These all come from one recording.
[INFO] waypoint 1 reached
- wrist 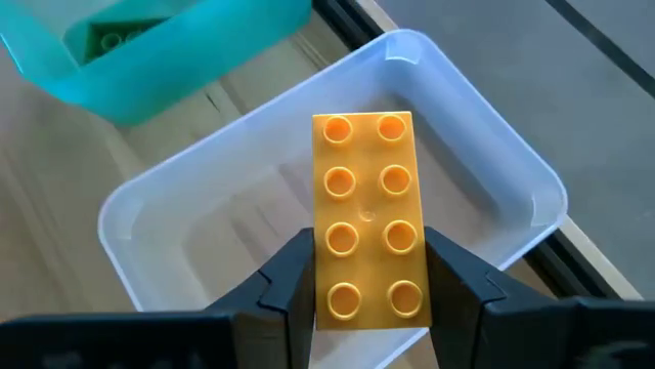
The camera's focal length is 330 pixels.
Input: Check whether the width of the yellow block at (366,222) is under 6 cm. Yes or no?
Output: Yes.
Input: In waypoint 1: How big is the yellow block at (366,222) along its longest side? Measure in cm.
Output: 6.2
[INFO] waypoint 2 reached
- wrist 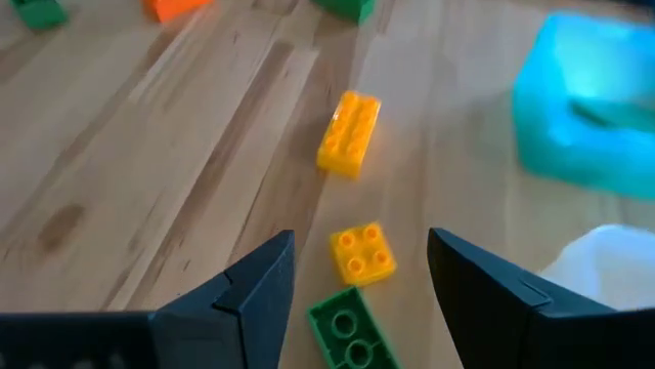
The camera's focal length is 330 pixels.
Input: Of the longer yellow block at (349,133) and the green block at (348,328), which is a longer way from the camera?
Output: longer yellow block
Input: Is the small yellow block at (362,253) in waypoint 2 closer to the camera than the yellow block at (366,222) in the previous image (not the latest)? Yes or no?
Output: No.
